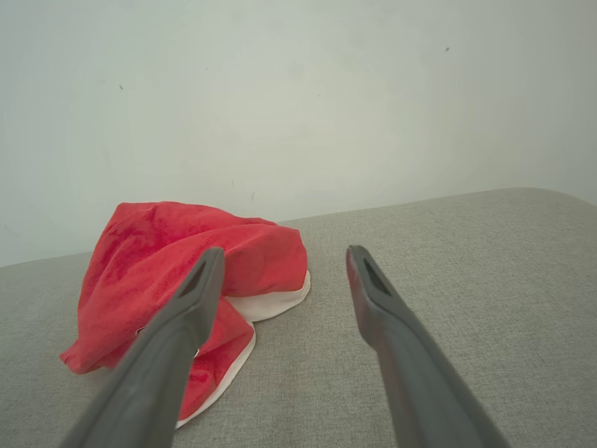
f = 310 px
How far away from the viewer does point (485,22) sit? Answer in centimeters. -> 50.2 cm
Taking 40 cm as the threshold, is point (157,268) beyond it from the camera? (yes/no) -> no
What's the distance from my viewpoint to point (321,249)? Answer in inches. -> 14.2 in
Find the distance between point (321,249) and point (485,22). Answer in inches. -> 18.4 in
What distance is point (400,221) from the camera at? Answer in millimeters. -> 401 mm
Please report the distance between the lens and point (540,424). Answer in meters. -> 0.160 m
